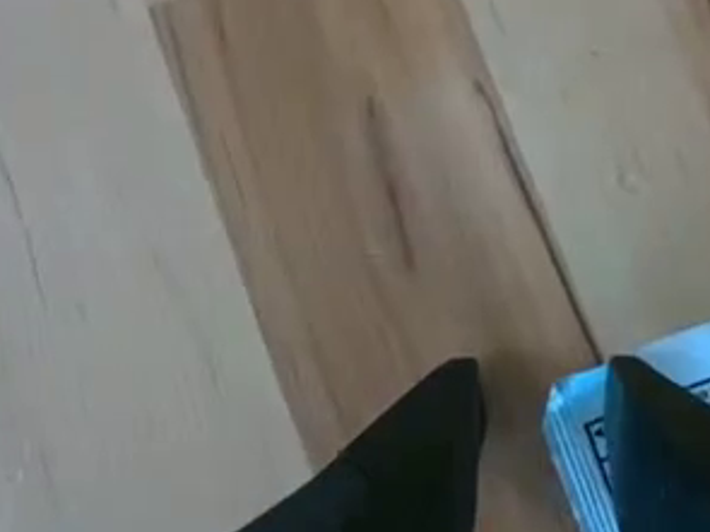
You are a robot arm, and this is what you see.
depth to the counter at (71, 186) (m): 0.108
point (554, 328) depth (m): 0.098
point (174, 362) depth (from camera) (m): 0.105
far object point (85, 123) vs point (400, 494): point (85, 123)
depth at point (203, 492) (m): 0.104
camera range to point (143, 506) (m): 0.105
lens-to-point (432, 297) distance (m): 0.101
